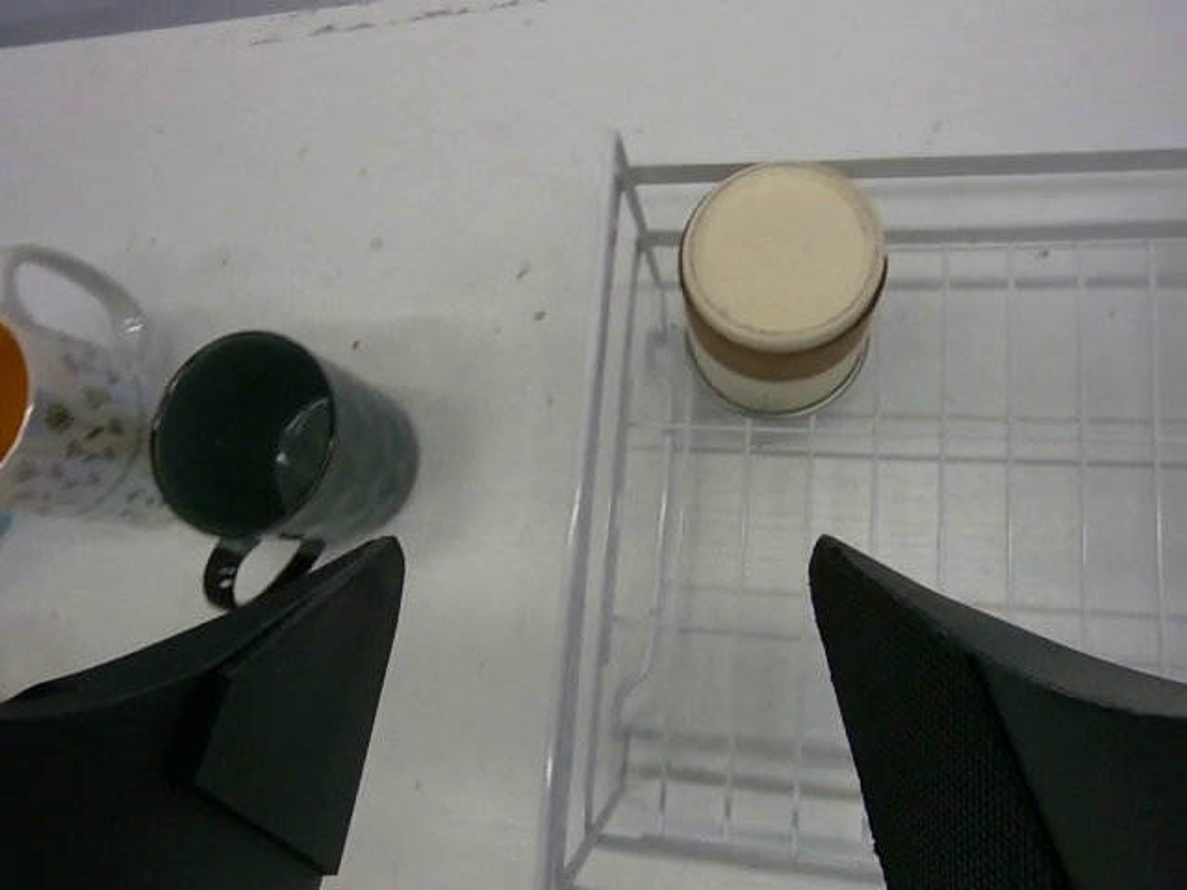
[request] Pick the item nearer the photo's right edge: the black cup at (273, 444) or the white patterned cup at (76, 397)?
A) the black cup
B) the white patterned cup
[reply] A)
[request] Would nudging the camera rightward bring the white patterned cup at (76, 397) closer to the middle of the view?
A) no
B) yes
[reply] A)
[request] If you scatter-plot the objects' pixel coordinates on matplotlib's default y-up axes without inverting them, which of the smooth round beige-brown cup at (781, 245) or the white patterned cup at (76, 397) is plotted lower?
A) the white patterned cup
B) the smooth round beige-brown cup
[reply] B)
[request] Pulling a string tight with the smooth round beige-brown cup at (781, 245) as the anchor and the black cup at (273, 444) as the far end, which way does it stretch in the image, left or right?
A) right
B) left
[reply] B)
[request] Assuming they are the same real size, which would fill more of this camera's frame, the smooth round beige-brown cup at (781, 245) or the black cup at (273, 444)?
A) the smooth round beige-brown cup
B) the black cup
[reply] A)
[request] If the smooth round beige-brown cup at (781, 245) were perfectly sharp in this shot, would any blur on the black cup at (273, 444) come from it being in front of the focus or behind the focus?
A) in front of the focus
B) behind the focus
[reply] B)
